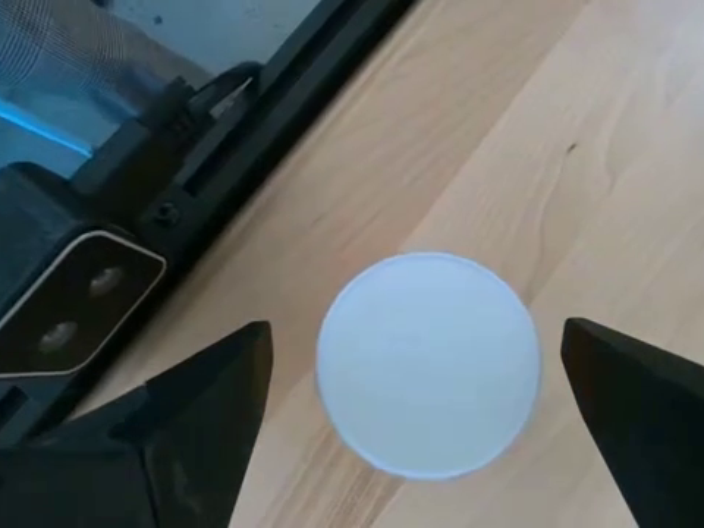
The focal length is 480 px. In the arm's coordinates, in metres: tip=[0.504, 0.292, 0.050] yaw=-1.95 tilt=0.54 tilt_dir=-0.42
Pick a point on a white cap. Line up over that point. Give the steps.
White cap: at (430, 361)
Where the gripper would land: (426, 342)
Offset right in the picture ≈ 0.000 m
Offset up in the picture ≈ -0.004 m
Picture right, in the arm's axes = (cos(yaw), sin(yaw)) = (cos(-1.95), sin(-1.95)) = (-0.370, -0.929)
Picture up, in the arm's axes = (-sin(yaw), cos(yaw)) = (0.929, -0.370)
Move = offset right * picture right + offset up * picture up = 0.000 * (-0.370, -0.929) + (-0.004) * (0.929, -0.370) = (-0.004, 0.001) m
Target = tip + move = (0.504, 0.292) + (-0.004, 0.001) = (0.500, 0.293) m
Length of the move = sqrt((-0.004)^2 + 0.001^2) = 0.004 m
Lined up before moving (within 0.02 m)? 0.004 < 0.02, so yes
